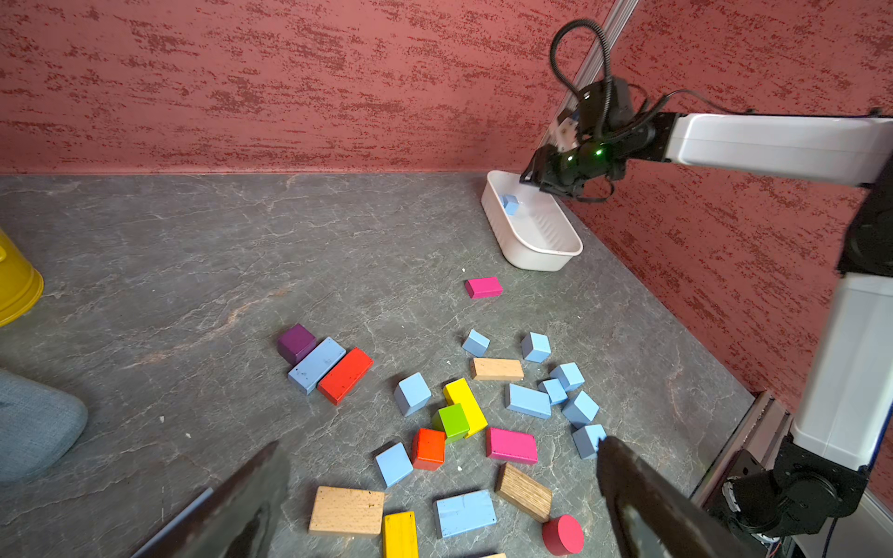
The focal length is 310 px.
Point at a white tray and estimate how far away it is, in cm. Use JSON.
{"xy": [535, 252], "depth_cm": 58.1}
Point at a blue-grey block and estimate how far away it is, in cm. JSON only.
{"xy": [525, 400], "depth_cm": 42.0}
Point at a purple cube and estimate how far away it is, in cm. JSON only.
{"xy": [296, 343], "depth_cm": 35.0}
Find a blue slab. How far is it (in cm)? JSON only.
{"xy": [323, 357], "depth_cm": 36.6}
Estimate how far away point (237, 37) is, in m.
0.426
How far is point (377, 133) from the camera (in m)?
0.631
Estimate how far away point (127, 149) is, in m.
0.458
